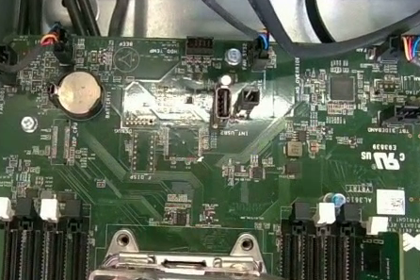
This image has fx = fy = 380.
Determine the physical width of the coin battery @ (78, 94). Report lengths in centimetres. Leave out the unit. 2.2
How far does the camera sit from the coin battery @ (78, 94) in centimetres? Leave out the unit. 17.0
